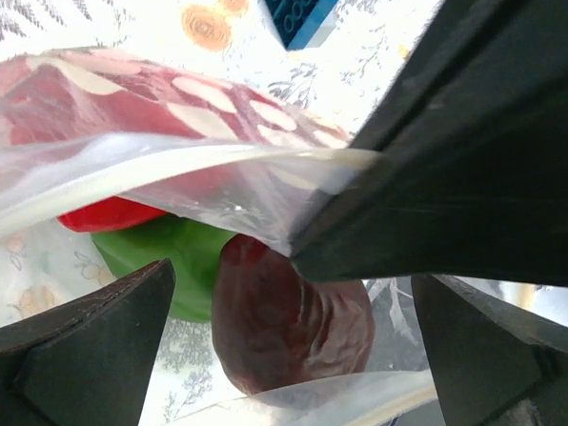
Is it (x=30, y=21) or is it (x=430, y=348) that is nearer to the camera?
(x=430, y=348)

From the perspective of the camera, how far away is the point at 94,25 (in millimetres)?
293

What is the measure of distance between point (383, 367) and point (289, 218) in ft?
0.831

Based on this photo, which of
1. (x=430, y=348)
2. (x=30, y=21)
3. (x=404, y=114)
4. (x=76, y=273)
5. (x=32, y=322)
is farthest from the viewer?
(x=30, y=21)

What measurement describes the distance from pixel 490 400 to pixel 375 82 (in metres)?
0.357

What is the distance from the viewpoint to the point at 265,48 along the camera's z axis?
35.3cm

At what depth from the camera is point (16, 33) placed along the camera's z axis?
26.9 cm

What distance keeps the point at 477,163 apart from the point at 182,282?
16.3cm

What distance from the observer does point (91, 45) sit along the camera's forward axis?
286 mm

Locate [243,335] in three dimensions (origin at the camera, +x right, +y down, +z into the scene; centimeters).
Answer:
(-1.4, 4.3, 14.2)

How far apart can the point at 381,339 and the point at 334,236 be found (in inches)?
10.15

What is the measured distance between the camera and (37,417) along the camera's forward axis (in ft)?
0.241

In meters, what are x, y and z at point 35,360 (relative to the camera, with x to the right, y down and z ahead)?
(-0.044, 0.026, 0.072)

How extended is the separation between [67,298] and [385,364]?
0.222 metres

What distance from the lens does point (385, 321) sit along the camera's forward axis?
31.6cm

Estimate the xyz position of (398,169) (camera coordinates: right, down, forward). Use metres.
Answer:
(0.018, -0.007, 0.063)

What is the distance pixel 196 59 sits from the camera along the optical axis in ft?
1.051

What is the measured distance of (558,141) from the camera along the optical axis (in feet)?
0.183

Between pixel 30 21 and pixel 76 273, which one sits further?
pixel 30 21

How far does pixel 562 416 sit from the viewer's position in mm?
63

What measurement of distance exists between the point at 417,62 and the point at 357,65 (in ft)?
1.164

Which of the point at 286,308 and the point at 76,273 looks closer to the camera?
the point at 286,308

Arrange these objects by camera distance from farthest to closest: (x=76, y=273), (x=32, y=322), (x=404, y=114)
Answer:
(x=76, y=273)
(x=32, y=322)
(x=404, y=114)
